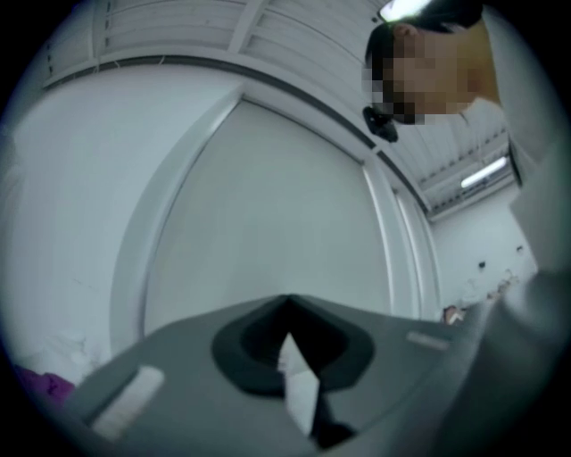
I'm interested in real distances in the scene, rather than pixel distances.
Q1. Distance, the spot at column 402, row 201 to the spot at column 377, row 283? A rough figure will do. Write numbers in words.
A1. One thousand seven hundred thirty-five millimetres

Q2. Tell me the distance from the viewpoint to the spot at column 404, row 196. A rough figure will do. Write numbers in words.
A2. One thousand seven hundred twenty-eight millimetres

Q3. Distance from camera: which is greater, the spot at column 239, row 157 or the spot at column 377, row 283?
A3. The spot at column 377, row 283

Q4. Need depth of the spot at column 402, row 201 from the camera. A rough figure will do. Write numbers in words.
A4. One thousand seven hundred thirty-five millimetres

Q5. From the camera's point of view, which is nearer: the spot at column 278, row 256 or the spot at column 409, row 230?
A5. The spot at column 278, row 256

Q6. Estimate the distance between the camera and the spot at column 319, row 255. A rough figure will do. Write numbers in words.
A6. Six hundred forty-six millimetres

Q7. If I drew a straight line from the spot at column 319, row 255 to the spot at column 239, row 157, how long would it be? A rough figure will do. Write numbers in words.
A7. Six hundred fifty-one millimetres

